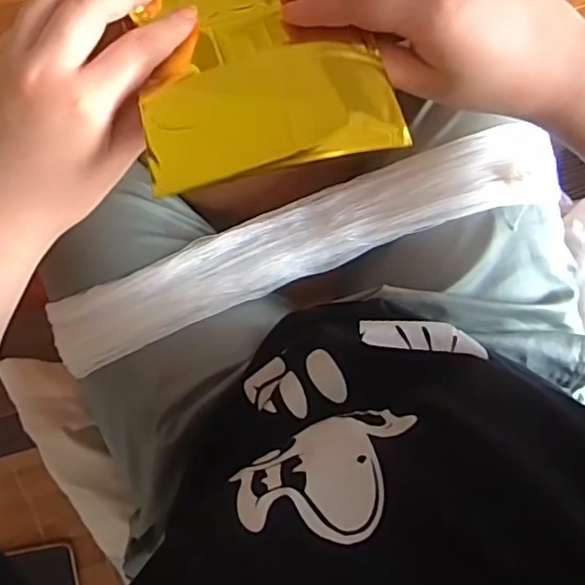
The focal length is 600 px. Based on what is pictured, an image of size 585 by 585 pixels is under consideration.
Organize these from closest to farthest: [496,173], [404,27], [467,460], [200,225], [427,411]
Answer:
[404,27] < [467,460] < [427,411] < [496,173] < [200,225]

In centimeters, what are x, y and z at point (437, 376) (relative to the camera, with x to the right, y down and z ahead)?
(9.6, 5.5, 39.8)

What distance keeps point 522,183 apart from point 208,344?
0.311m

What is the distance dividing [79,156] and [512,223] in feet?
1.257

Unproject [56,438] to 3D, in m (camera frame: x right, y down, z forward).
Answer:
(-0.243, 0.150, 0.617)

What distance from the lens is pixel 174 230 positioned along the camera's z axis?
0.578 m

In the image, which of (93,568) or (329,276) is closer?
(329,276)

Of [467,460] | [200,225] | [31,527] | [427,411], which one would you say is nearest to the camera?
[467,460]

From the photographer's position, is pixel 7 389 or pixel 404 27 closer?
pixel 404 27

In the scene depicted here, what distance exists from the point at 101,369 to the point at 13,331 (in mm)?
168

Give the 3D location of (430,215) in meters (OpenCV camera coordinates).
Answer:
(0.125, -0.069, 0.543)

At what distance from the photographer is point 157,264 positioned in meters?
0.545

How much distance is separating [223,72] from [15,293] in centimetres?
16.2

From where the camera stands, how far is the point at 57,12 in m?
0.281

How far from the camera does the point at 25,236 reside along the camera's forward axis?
0.311 meters

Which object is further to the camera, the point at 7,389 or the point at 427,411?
the point at 7,389

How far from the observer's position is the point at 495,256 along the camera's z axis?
532mm

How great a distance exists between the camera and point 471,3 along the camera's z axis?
0.274 metres

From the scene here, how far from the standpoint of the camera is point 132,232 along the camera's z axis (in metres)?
0.571

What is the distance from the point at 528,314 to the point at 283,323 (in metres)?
0.216

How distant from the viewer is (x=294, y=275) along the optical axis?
57.2 cm

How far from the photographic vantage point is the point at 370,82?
0.943ft

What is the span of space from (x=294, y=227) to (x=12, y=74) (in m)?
0.318
